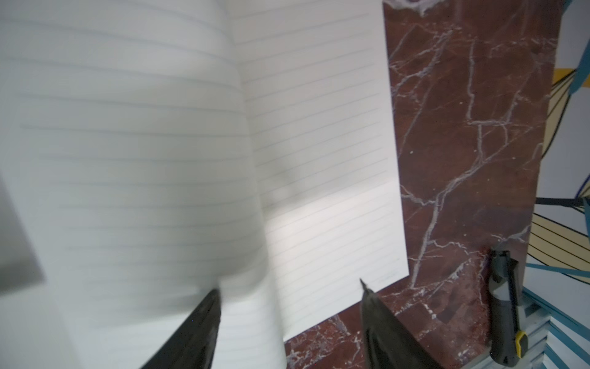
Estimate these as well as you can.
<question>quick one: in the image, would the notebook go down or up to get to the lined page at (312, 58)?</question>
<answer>up</answer>
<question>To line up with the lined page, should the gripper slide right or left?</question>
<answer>right</answer>
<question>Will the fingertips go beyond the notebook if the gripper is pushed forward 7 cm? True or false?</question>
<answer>true</answer>
